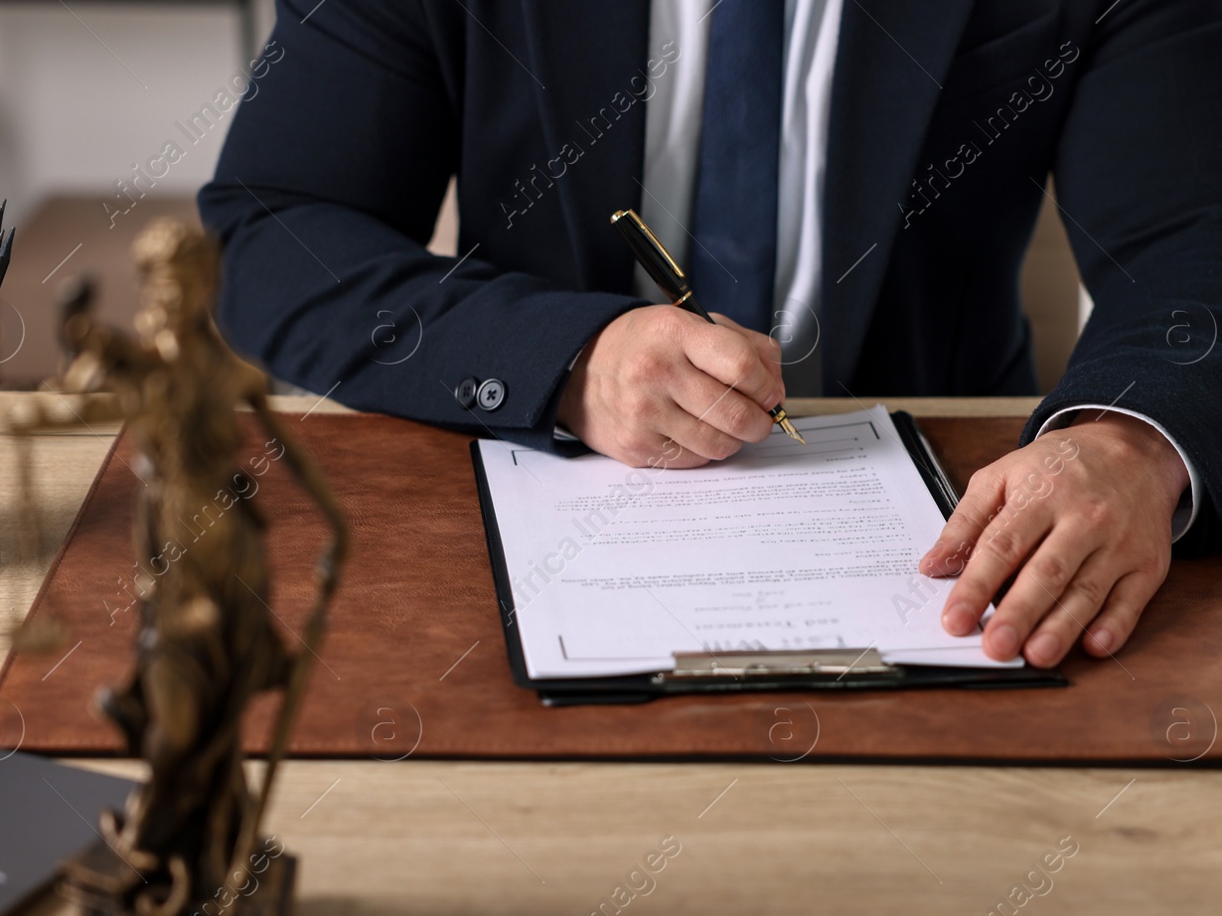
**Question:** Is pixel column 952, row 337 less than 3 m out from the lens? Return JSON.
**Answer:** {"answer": true}

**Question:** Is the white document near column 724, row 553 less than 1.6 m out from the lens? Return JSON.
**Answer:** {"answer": true}

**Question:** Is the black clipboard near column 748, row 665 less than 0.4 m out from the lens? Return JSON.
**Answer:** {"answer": false}

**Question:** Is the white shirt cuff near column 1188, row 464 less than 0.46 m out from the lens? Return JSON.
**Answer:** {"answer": false}

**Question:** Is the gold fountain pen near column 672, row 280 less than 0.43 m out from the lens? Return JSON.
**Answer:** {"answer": false}

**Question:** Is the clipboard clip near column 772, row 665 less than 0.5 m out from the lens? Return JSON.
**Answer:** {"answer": false}

